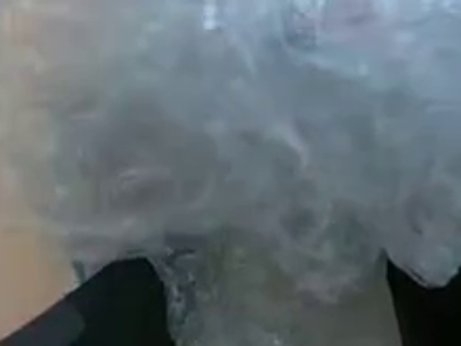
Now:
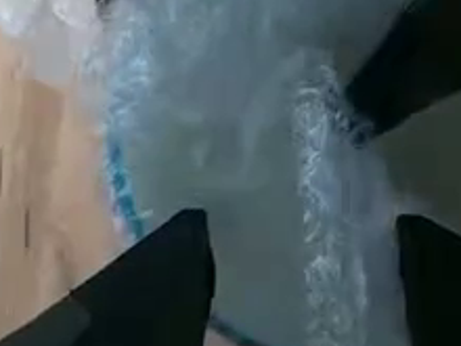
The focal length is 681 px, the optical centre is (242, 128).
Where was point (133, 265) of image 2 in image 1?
on the gripper
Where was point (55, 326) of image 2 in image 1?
on the gripper
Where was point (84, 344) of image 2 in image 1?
on the gripper
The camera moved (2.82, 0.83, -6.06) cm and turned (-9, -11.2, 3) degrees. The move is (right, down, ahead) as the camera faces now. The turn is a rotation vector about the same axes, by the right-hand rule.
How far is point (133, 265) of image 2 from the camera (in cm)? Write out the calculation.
Same point in image 1: it moves with the camera, so can't triangulate
Depth ≈ 8.4 cm
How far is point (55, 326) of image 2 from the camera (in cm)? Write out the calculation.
Same point in image 1: it moves with the camera, so can't triangulate
Depth ≈ 6.8 cm
